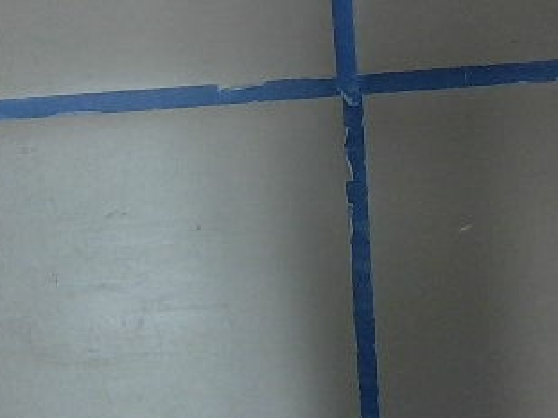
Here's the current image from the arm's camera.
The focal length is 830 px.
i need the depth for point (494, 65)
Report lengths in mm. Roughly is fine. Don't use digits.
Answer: Three hundred ninety-eight millimetres.
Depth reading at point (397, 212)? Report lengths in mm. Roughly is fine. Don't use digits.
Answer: Four hundred eleven millimetres.
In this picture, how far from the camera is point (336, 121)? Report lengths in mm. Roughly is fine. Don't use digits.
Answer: Four hundred two millimetres.
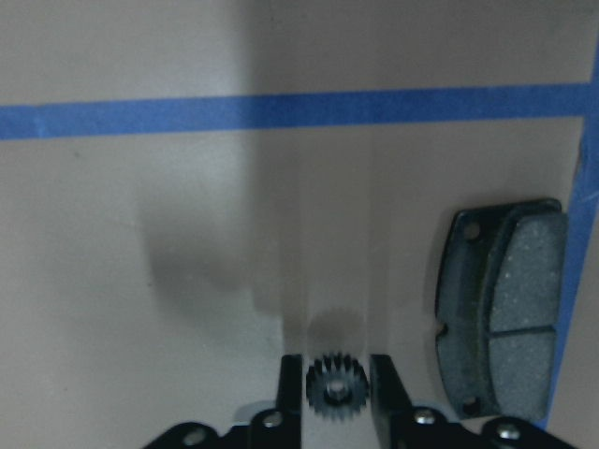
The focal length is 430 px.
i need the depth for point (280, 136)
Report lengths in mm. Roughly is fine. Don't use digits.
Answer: One hundred thirty-three millimetres.
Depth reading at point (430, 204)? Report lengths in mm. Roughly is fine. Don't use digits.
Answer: One hundred forty-four millimetres.
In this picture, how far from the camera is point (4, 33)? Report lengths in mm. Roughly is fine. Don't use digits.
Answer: One hundred nineteen millimetres.
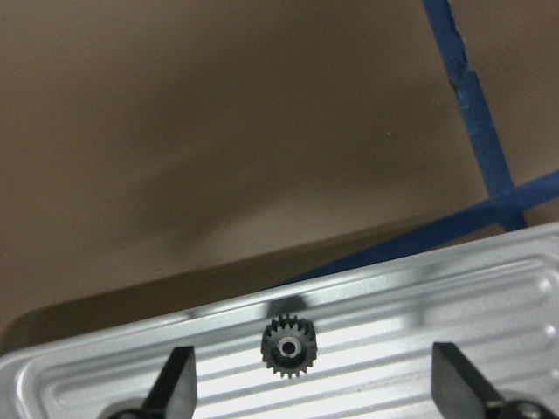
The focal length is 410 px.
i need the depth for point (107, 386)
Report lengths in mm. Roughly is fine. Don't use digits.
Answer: One hundred sixty-eight millimetres.
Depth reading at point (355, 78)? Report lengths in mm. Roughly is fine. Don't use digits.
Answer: One hundred forty-nine millimetres.
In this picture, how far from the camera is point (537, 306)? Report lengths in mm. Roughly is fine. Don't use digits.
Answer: One hundred fifty-eight millimetres.
